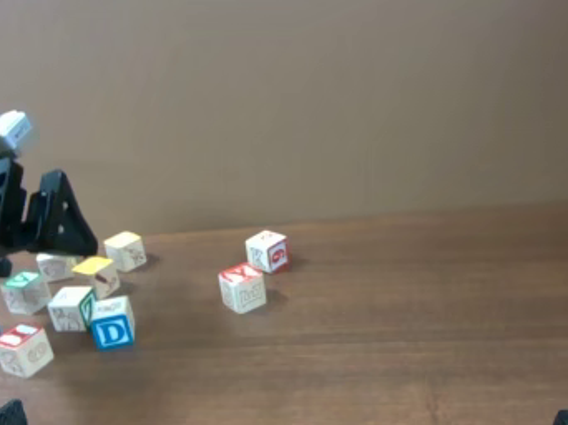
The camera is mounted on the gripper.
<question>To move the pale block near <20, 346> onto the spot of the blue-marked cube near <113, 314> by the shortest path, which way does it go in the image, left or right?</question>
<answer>right</answer>
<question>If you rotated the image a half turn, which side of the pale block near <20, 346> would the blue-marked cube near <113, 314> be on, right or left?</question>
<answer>left</answer>
